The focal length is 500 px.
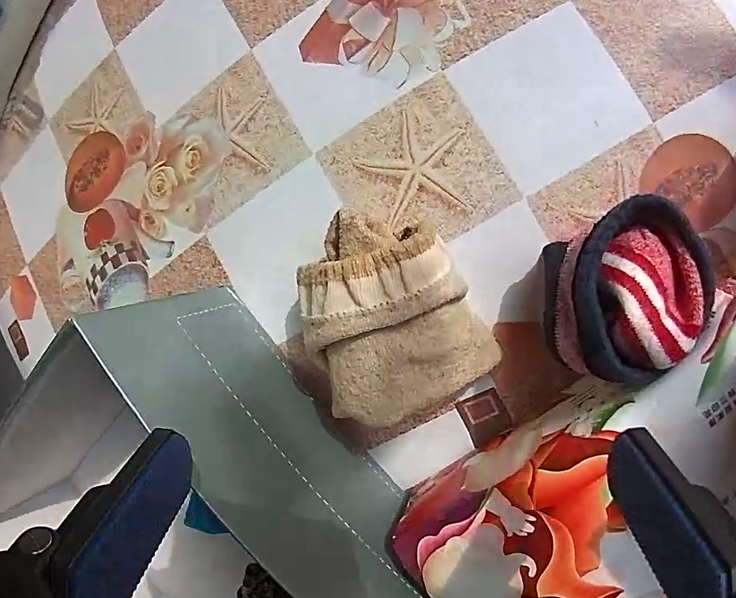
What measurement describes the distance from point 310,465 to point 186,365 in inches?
2.33

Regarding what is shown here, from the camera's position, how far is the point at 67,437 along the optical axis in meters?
0.218

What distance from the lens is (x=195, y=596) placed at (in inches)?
10.37

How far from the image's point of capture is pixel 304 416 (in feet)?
0.657

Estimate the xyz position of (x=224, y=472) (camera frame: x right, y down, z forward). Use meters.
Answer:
(-0.044, 0.053, 0.142)

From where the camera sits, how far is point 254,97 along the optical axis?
20.9cm

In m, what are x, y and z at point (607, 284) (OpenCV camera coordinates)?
(0.071, -0.004, 0.136)

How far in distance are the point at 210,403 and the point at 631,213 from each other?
149mm

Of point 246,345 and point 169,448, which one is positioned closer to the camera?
point 169,448

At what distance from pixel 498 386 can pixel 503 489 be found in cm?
5.9

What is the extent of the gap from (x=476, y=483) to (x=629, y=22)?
0.195 metres

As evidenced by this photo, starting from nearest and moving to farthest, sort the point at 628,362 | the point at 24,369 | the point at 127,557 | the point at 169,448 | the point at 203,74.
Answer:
the point at 127,557, the point at 169,448, the point at 628,362, the point at 203,74, the point at 24,369

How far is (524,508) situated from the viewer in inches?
5.66

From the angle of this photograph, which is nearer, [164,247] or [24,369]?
[164,247]

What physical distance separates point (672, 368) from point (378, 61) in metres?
0.163

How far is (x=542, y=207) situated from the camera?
186 millimetres

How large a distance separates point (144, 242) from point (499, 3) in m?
0.202

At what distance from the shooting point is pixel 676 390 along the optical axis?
128 millimetres

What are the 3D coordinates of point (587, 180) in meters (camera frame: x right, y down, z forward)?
(0.086, -0.047, 0.180)

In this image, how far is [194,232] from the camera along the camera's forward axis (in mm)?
227

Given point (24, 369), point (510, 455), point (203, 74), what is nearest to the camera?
point (510, 455)

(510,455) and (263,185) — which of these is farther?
(263,185)

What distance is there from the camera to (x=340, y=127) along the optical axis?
0.202m
